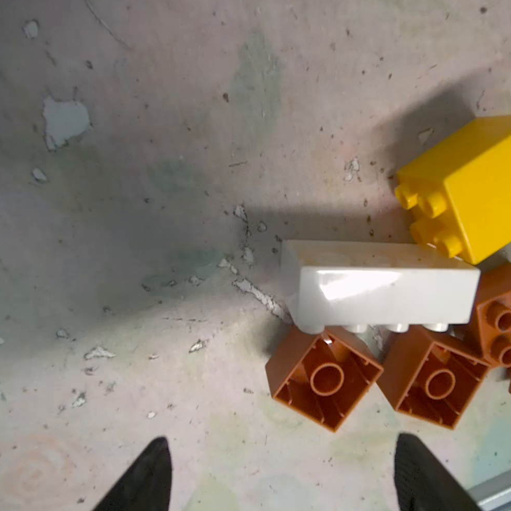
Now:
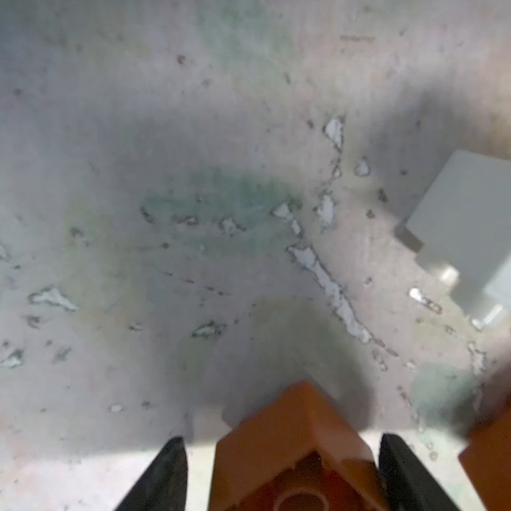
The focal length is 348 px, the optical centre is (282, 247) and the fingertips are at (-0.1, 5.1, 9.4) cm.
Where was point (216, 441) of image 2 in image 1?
[222, 419]
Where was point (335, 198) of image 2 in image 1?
[251, 247]
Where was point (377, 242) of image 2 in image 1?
[283, 264]
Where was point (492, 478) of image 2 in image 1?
[390, 384]
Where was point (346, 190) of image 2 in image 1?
[256, 241]
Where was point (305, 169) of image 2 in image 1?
[230, 236]
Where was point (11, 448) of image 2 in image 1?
[87, 463]
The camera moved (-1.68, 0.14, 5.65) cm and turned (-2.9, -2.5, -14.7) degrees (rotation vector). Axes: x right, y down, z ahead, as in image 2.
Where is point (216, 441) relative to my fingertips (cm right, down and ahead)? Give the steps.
Same point in image 1: (222, 419)
Lens distortion: small
With the camera's turn undone = (222, 419) rotated by (2.9, 2.5, 14.7) degrees = (200, 378)
Shift in y = 378 − 441 = -63 px
Pixels from centre = 378 − 247 = 131 px
Depth = (focal length × move down − pixels from centre × move ahead) / shift = (348 × 0.14 − 131 × 5.65) / (-63) = (48.72 − 740.15) / (-63) = -691.43 / (-63) = 11.0 cm
Right of the camera ≈ -2.1 cm
Down from the camera ≈ 5.7 cm
From the fingertips = (right, down, depth) − fingertips = (-2.1, 5.7, 11.0) − (-0.1, 5.1, 9.4) = (-2.0, 0.6, 1.6) cm
Between the fingers? maybe
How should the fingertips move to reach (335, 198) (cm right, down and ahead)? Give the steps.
Same point in image 1: (251, 247)
Lens distortion: small
With the camera's turn undone = (251, 247) rotated by (2.9, 2.5, 14.7) degrees = (269, 224)
Shift in x = 269 − 335 = -66 px
Pixels from centre = 269 − 282 = -13 px
Depth = (focal length × move right − pixels from centre × move ahead) / shift = (348 × (-1.68) − (-13) × 5.65) / (-66) = (-584.64 − (-73.45)) / (-66) = -511.19 / (-66) = 7.7 cm
Right of the camera = (x − centre x) × depth / focal length = (335 − 282) × 7.7 / 348 = 1.2 cm
Down from the camera = (y − centre y) × depth / focal length = (198 − 247) × 7.7 / 348 = -1.1 cm
From the fingertips = (right, down, depth) − fingertips = (1.2, -1.1, 7.7) − (-0.1, 5.1, 9.4) = (1.3, -6.2, -1.7) cm
Between the fingers? no
